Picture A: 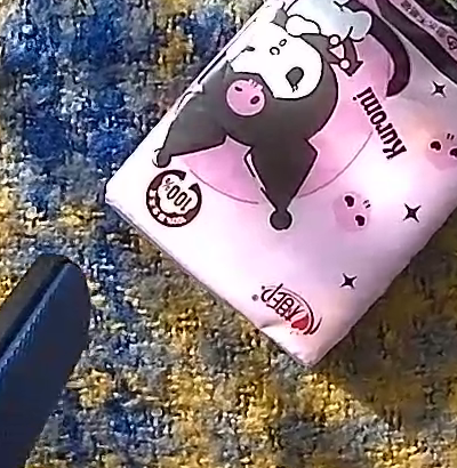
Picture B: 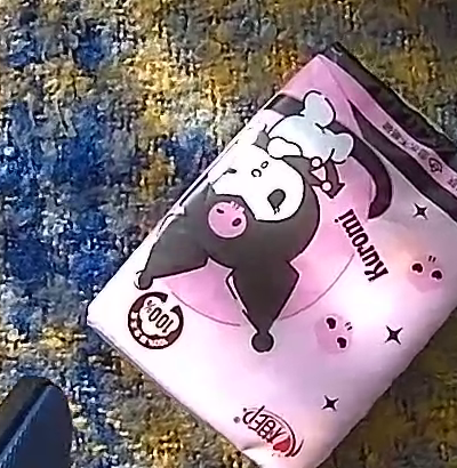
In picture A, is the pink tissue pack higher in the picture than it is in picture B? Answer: Yes
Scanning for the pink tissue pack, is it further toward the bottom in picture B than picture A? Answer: Yes
